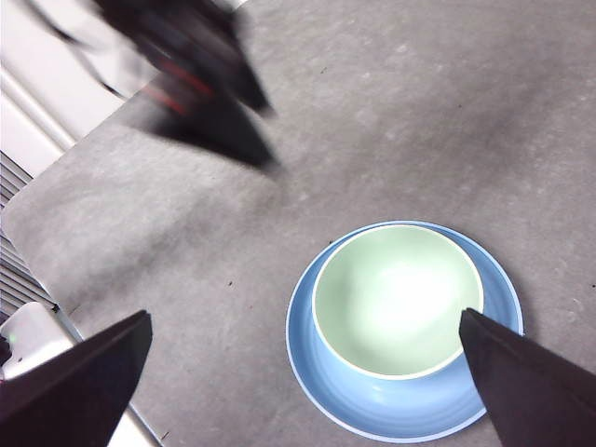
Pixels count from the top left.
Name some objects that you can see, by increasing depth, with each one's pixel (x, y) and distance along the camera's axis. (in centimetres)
- blue plate: [443, 402], 33.2 cm
- light green bowl: [389, 302], 39.0 cm

